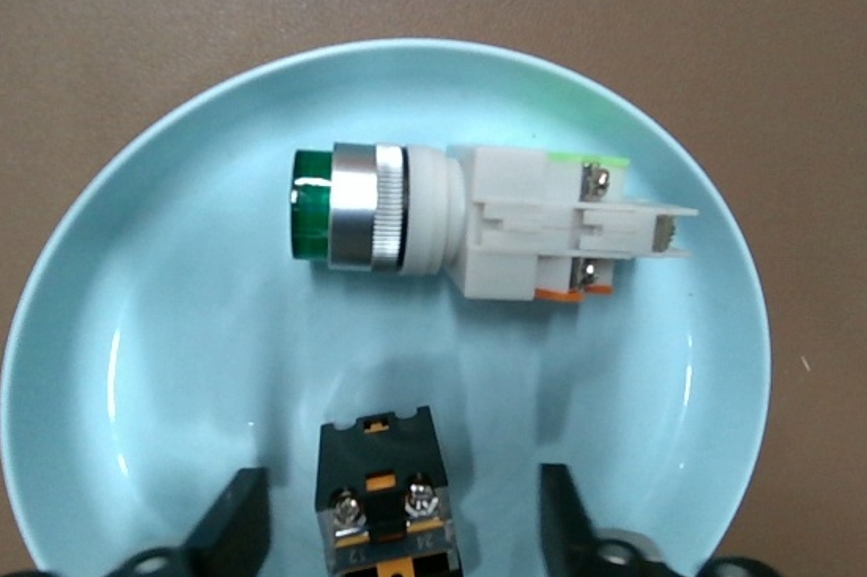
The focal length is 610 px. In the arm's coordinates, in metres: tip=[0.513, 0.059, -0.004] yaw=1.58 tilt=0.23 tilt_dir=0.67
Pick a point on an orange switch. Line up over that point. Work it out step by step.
Orange switch: at (390, 522)
Spot straight below the gripper: (406, 491)
Error right in the image ≈ -0.006 m
Error up in the image ≈ 0.014 m, after correcting for the viewing angle (in raw pixels, the point is below the landing spot)
Image right, in the arm's axes = (cos(yaw), sin(yaw)) = (cos(1.58), sin(1.58)) = (-0.009, 1.000)
Image up, in the arm's axes = (-sin(yaw), cos(yaw)) = (-1.000, -0.009)
Move = error right × image right + error up × image up = -0.006 × (-0.009, 1.000) + 0.014 × (-1.000, -0.009) = (-0.014, -0.006) m
Target = tip + move = (0.513, 0.059) + (-0.014, -0.006) = (0.499, 0.053) m
Distance to move = √((-0.014)² + (-0.006)²) = 0.015 m
Lined up before the move (within 0.02 m)? 0.015 < 0.02, so yes
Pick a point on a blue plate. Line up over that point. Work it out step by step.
Blue plate: at (123, 347)
Spot straight below the gripper: (406, 491)
Error right in the image ≈ -0.065 m
Error up in the image ≈ 0.048 m
Image right, in the arm's axes = (cos(yaw), sin(yaw)) = (cos(1.58), sin(1.58)) = (-0.009, 1.000)
Image up, in the arm's axes = (-sin(yaw), cos(yaw)) = (-1.000, -0.009)
Move = error right × image right + error up × image up = -0.065 × (-0.009, 1.000) + 0.048 × (-1.000, -0.009) = (-0.047, -0.065) m
Target = tip + move = (0.513, 0.059) + (-0.047, -0.065) = (0.466, -0.006) m
Distance to move = √((-0.047)² + (-0.065)²) = 0.080 m
Lined up before the move (within 0.02 m)? 0.080 ≥ 0.02, so no
